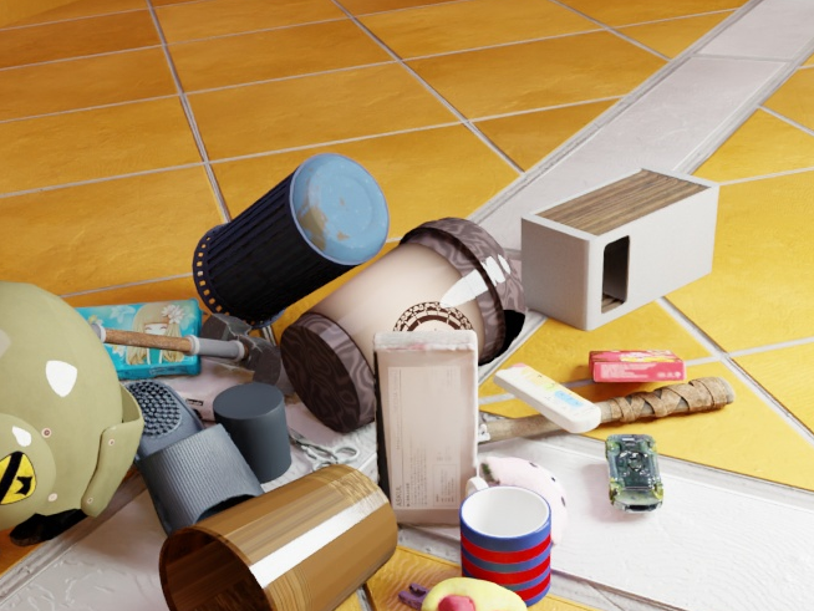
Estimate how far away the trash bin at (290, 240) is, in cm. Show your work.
Endpoints: (198, 297), (378, 182)
True span ≈ 24.7 cm
Span in the image = √((378 - 198)² + (297 - 182)²) = 214 px
Focal length ≈ 1140 px
Distance from the camera = focal length × true span / span in the image = 1140 × 24.7 / 214 = 131.6 cm
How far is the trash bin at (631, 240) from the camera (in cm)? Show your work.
Endpoints: (523, 287), (717, 210)
True span ≈ 25.6 cm
Span in the image = √((717 - 523)² + (287 - 210)²) = 209 px
Distance from the camera = focal length × true span / span in the image = 1140 × 25.6 / 209 = 139.6 cm
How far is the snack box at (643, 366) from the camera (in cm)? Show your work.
Endpoints: (590, 366), (685, 366)
True span ≈ 9.9 cm
Span in the image = 685 - 590 = 95 px
Distance from the camera = focal length × true span / span in the image = 1140 × 9.9 / 95 = 118.8 cm
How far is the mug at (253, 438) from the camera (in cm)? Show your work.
Endpoints: (225, 389), (285, 472)
True span ≈ 10.5 cm
Span in the image = √((285 - 225)² + (472 - 389)²) = 102 px
Distance from the camera = focal length × true span / span in the image = 1140 × 10.5 / 102 = 117.4 cm
